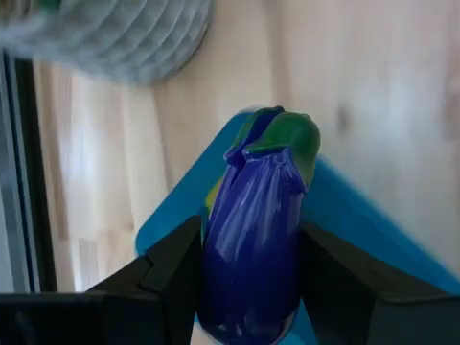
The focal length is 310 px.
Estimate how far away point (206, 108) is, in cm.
25.0
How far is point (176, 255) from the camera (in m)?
0.074
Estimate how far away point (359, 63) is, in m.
0.213
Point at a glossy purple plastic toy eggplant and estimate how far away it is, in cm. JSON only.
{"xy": [250, 293], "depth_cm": 8.2}
